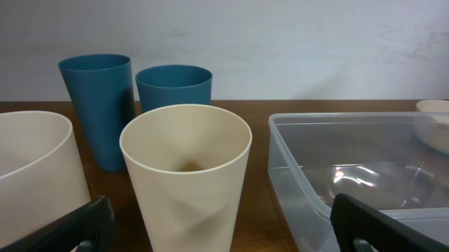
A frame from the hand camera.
Which side, right or left, should the arm veer to avoid clipping the blue cup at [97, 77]? right
If someone looks at this photo as it is, which side, right or left, should they search for the blue cup? left
